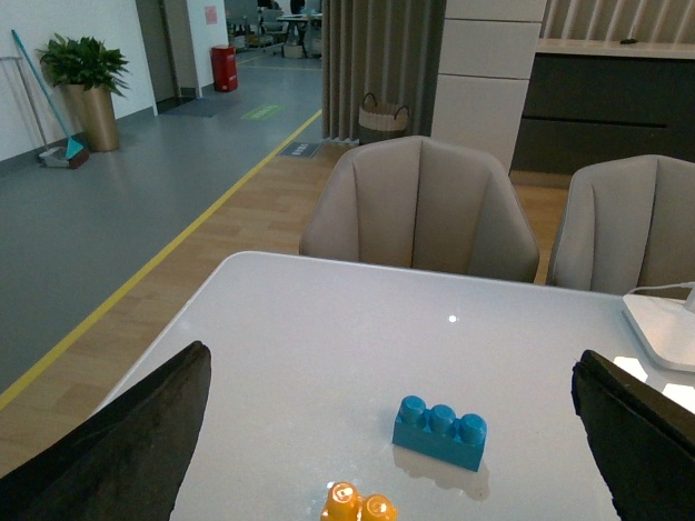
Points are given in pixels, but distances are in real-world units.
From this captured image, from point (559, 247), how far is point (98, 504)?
2.875 ft

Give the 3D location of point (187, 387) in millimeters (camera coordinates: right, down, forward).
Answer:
(-31, 25, 86)

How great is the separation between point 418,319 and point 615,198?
0.430 m

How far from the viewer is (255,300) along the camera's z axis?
736 mm

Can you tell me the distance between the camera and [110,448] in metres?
0.066

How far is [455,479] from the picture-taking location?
0.451 m

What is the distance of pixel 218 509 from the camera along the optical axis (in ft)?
1.371

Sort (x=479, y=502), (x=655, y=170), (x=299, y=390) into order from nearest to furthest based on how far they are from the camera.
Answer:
(x=479, y=502), (x=299, y=390), (x=655, y=170)

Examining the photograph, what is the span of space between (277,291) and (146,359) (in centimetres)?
23.7

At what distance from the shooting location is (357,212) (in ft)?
2.856

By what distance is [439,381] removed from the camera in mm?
574

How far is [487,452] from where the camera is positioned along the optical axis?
1.570 feet

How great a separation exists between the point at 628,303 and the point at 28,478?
32.75 inches

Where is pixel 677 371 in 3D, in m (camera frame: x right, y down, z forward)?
(0.454, 0.153, 0.600)

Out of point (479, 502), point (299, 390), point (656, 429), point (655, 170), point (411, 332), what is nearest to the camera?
point (656, 429)

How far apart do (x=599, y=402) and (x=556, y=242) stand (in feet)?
2.698

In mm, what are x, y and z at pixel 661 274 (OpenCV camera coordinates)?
(575, 27, 803)

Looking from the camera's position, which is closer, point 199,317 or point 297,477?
point 297,477

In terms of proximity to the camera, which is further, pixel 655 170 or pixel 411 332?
pixel 655 170

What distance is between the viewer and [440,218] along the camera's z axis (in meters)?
0.851

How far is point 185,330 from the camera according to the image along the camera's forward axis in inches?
26.00

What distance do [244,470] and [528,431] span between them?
0.321 m

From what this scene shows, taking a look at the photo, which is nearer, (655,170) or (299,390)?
(299,390)
